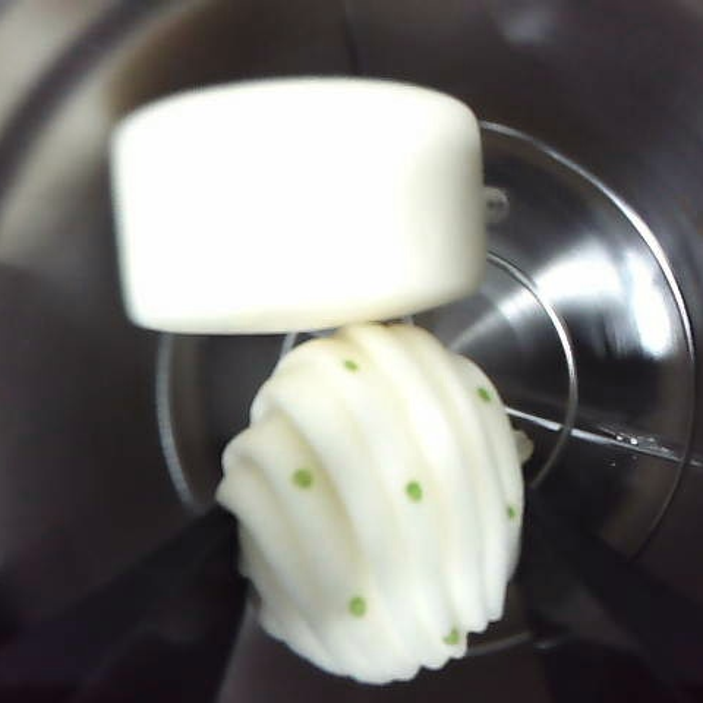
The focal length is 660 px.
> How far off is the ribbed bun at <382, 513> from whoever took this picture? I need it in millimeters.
93 mm.
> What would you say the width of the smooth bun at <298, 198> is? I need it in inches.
1.4 in.
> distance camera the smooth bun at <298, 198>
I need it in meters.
0.093 m.
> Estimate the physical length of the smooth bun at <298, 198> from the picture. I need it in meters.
0.060 m.
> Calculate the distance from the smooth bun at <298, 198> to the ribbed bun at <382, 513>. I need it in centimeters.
4.6 cm.
